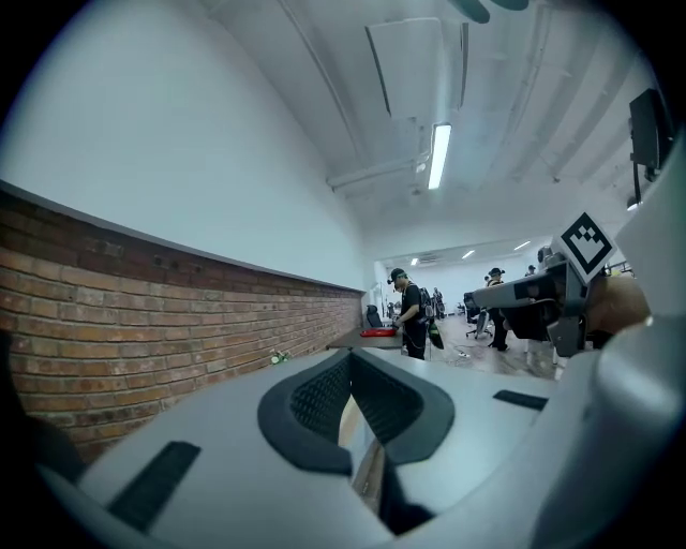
What is the depth value of the spot at (215, 303)? A rough figure will do. -> 0.7 m
How long would a straight line from the spot at (436, 139) to the spot at (215, 303) be? A rough figure will do. -> 2.5 m
the spot at (407, 202) or the spot at (436, 139) nearer to camera -> the spot at (436, 139)
Of the spot at (376, 125) and the spot at (368, 156), which one is farther from the camera? -> the spot at (368, 156)
Looking at this photo, is the spot at (314, 267) or the spot at (355, 287) farther from where the picture was taken? -> the spot at (355, 287)
